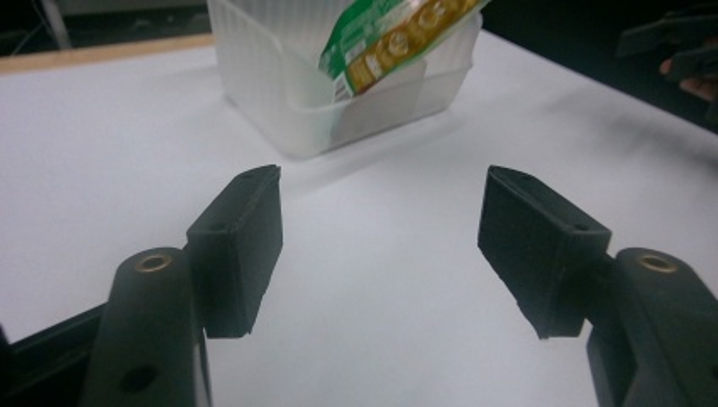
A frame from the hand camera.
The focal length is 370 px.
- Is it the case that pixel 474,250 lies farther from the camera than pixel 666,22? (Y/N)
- N
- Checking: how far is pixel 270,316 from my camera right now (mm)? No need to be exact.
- Depth: 191 millimeters.
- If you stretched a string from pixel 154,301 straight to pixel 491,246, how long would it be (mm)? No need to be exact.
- Best guess: 79 millimeters.
